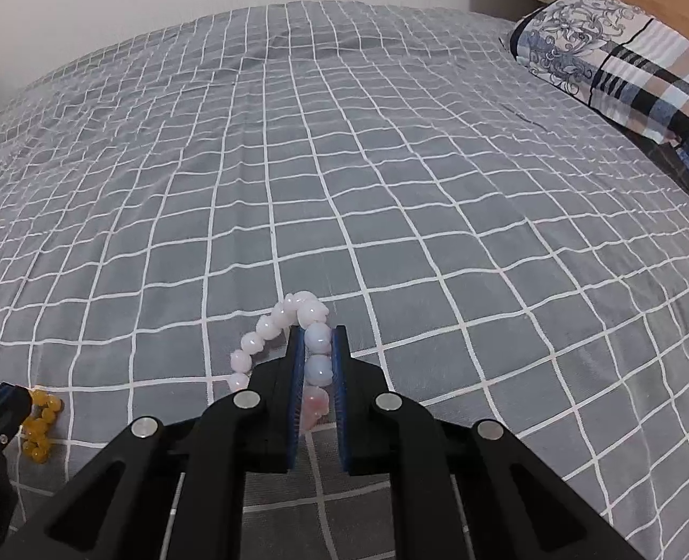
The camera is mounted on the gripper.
Prompt: How far into the scene is the point at column 189, row 68, counting from the camera?
Response: 51.0 cm

Prompt: What is the distance between the camera and the point at column 311, row 79?
Response: 45.5 cm

Prompt: Which sits closer to the camera, the point at column 245, row 359 or the point at column 255, row 291, in this frame?
Response: the point at column 245, row 359

Prompt: Compute the depth of the point at column 571, row 149 in camera coordinates.
Response: 33.0 cm

